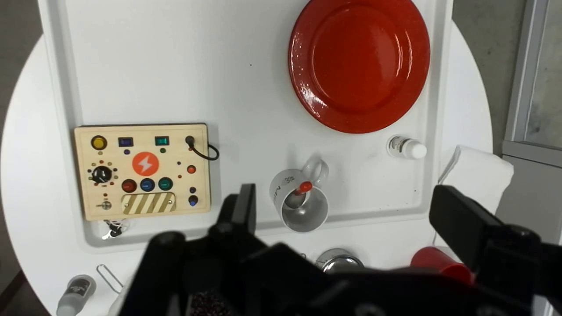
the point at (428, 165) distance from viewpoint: 0.633 meters
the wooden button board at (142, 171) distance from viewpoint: 0.506 meters
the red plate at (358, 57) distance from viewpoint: 0.560 meters
